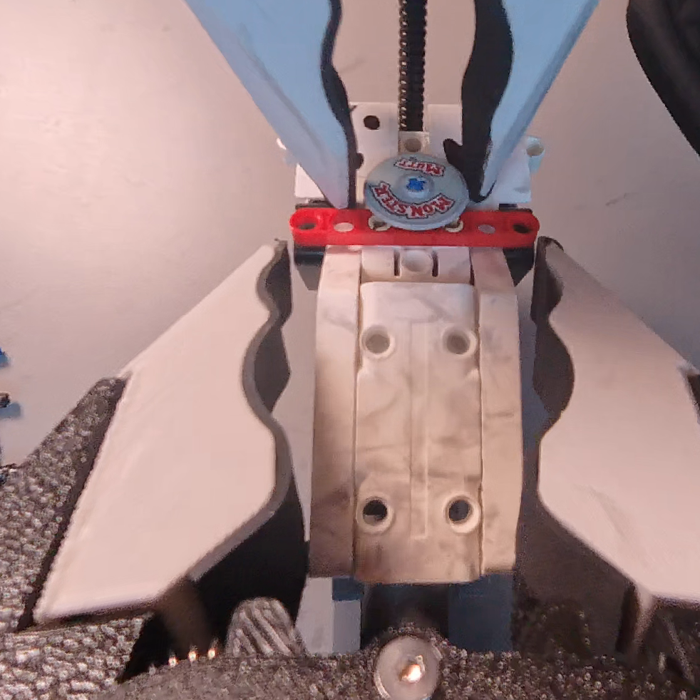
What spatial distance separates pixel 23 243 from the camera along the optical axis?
217mm

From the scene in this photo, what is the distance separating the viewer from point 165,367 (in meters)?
0.099

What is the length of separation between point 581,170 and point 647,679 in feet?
0.657

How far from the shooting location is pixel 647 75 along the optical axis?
0.217 meters

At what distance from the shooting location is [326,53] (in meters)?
0.093

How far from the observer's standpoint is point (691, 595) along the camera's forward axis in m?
0.060

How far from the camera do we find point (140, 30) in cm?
23.5

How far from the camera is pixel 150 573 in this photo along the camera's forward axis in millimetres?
69

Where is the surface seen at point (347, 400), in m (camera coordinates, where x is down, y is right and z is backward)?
(0.009, 0.000, -0.115)

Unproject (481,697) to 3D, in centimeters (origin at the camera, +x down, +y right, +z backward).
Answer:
(3.0, 1.2, -5.2)

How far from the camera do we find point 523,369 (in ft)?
0.644

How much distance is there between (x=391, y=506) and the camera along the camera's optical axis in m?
0.111

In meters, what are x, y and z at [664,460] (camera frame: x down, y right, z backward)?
(0.015, 0.043, -0.075)
